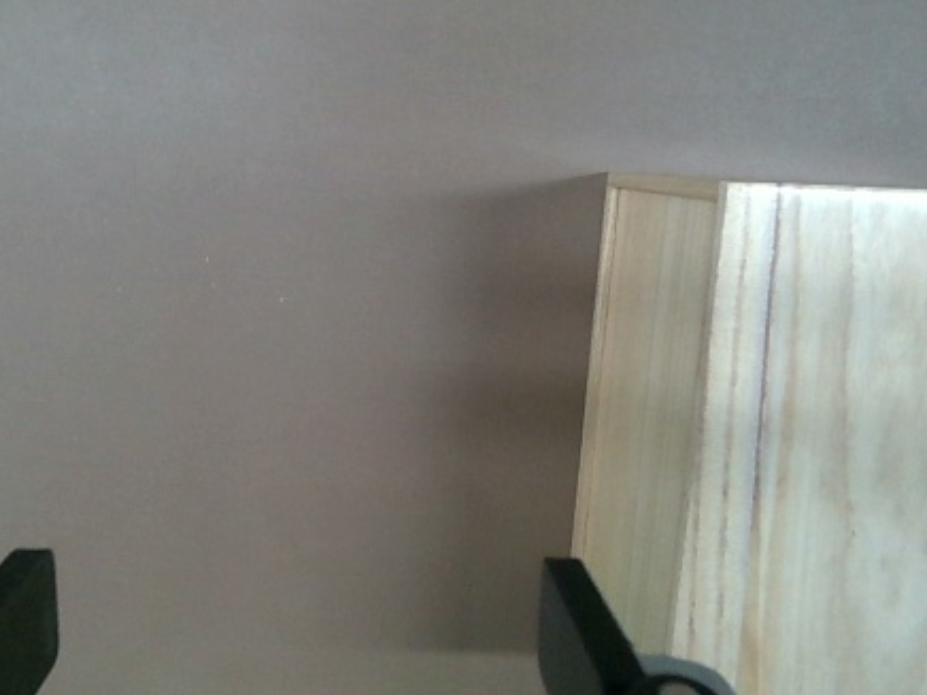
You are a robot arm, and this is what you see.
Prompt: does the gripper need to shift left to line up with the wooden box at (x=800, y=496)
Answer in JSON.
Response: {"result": false}

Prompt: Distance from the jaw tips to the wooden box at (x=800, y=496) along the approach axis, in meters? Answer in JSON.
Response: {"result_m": 0.288}

